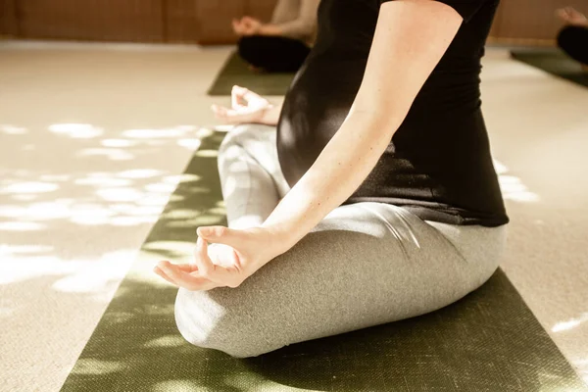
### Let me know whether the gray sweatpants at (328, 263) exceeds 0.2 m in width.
yep

